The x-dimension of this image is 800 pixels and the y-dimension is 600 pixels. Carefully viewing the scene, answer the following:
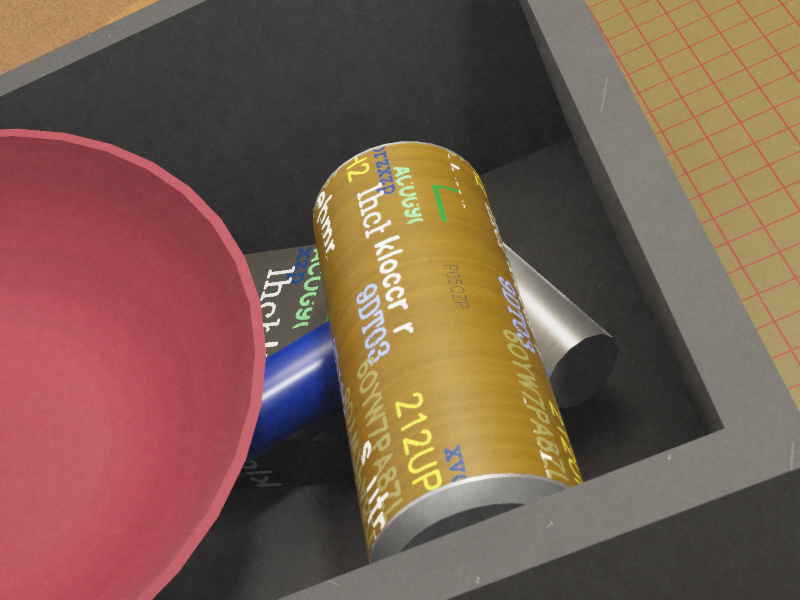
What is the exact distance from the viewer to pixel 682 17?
510 millimetres

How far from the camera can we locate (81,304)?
1.292ft

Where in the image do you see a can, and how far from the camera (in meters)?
(432, 350), 0.301 meters

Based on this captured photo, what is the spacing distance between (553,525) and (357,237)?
0.406 ft

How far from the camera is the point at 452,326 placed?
1.006 feet

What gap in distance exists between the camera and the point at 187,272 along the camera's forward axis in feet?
1.227

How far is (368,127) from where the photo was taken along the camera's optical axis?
466 mm

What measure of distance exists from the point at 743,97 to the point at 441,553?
280 millimetres

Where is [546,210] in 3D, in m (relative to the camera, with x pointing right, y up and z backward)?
(0.054, 0.033, -0.465)

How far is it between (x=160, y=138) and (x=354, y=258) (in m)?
0.146

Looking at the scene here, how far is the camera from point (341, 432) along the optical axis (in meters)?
0.402

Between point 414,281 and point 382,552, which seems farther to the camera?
point 414,281

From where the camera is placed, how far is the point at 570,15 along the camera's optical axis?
339 millimetres

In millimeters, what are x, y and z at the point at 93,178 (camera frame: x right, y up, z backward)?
(-94, 37, -388)

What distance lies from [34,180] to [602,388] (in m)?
0.191

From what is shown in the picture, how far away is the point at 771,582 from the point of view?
0.255 m

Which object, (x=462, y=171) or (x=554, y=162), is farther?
(x=554, y=162)

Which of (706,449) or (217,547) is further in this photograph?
(217,547)
